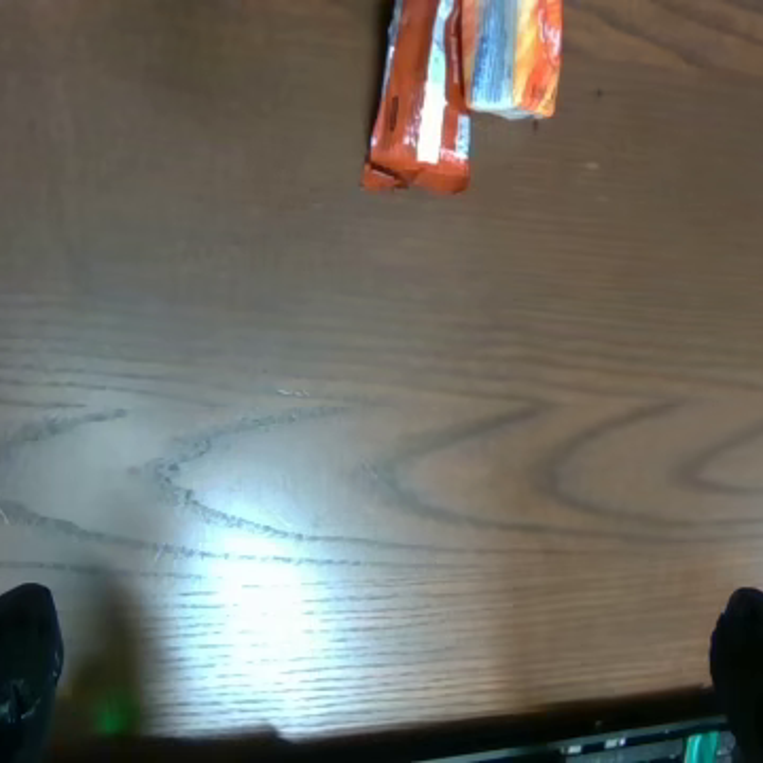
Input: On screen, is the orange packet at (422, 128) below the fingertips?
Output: Nope
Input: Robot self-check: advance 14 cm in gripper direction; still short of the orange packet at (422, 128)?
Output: Yep
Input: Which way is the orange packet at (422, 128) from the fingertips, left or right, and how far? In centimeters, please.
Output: right 1.8
